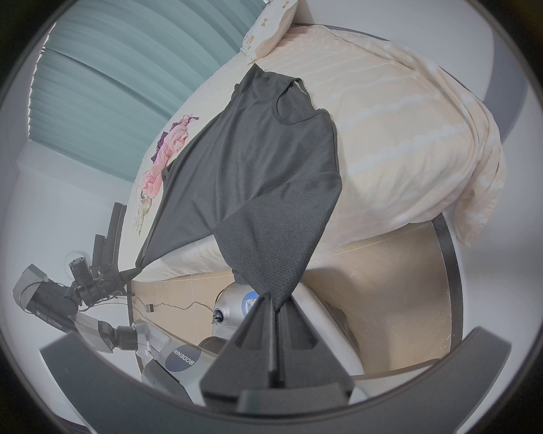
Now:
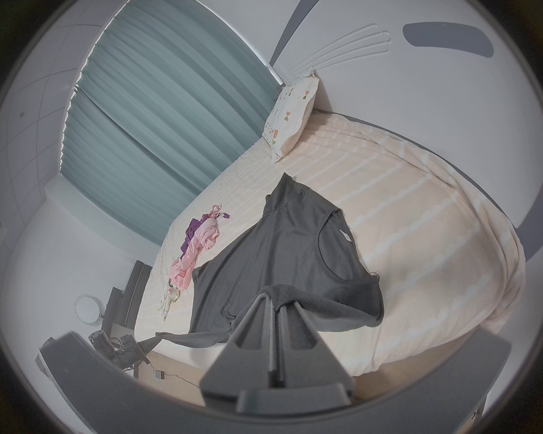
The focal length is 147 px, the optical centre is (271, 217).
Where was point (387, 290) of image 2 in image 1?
[339, 124]
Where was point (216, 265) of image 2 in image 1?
[182, 157]
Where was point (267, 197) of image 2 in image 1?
[236, 85]
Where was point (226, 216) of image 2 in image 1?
[196, 119]
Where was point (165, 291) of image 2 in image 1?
[138, 205]
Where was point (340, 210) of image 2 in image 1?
[300, 79]
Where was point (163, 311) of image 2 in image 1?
[138, 226]
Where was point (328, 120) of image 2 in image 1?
[308, 30]
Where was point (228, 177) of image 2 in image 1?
[201, 91]
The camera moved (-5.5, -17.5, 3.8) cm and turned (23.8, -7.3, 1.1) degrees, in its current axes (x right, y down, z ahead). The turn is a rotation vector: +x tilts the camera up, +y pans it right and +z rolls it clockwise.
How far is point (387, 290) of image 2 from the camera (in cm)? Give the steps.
Match in image 1: (339, 124)
Lens distortion: too large to triangulate
Estimated depth ≈ 18.0 cm
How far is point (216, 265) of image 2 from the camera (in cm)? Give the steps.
Match in image 1: (182, 157)
Lens distortion: too large to triangulate
Estimated depth ≈ 50.0 cm
